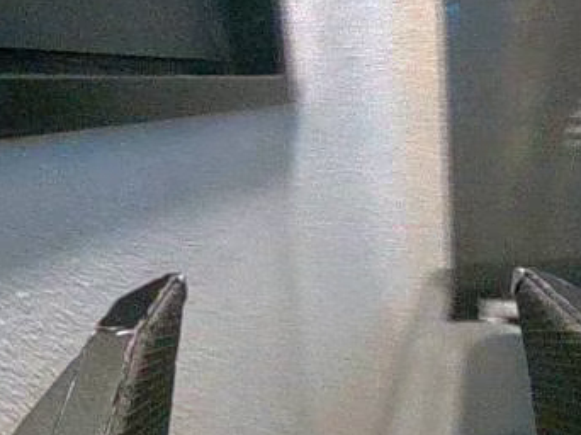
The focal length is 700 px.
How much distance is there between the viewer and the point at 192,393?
449 millimetres

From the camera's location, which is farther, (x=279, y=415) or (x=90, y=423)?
(x=279, y=415)

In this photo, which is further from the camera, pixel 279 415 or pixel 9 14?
pixel 279 415

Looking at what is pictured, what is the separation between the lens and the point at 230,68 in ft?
1.931

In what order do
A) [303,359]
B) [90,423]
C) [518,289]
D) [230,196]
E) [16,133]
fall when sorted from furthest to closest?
[303,359] → [230,196] → [16,133] → [518,289] → [90,423]

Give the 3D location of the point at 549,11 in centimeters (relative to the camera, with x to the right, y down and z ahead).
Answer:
(17.3, -13.8, 46.7)

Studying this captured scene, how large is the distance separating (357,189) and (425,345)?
240 millimetres

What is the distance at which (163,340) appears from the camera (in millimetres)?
97

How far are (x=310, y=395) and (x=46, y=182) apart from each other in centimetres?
41.8

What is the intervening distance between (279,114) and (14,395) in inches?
15.77

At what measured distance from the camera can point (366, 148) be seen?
0.661 m

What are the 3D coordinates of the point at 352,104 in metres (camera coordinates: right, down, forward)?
(0.058, -0.107, 0.660)

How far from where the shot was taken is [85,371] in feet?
0.274

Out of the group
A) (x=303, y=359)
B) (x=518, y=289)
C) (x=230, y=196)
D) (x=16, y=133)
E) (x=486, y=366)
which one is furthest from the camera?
(x=303, y=359)

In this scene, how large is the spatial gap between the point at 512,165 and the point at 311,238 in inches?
9.16

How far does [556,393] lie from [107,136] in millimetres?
303

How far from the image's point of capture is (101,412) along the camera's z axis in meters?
0.078

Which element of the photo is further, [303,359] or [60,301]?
[303,359]

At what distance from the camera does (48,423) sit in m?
0.077

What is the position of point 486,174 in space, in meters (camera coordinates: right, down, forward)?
(0.136, -0.030, 0.487)

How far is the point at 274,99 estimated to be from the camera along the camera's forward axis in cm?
60.7

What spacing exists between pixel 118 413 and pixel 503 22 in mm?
458

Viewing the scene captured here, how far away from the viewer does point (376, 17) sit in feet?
2.101
